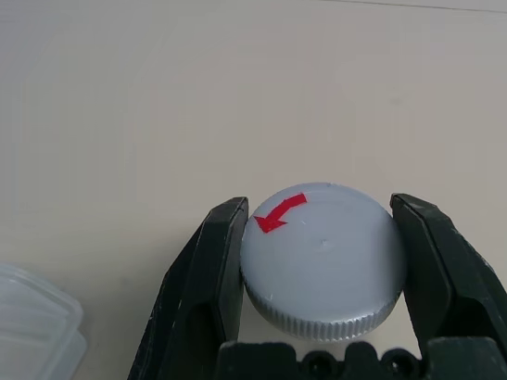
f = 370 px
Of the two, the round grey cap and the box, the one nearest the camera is the round grey cap.
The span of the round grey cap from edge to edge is 4.8 cm.
